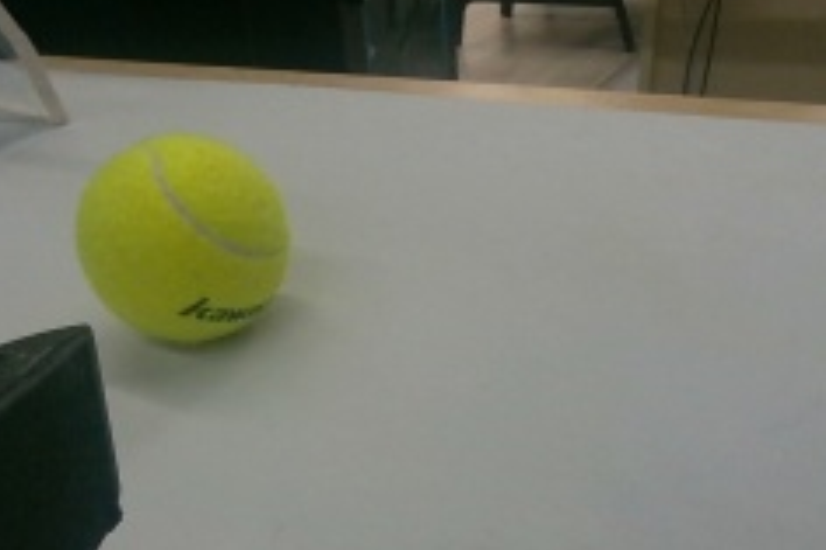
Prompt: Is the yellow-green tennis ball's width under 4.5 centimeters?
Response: No.

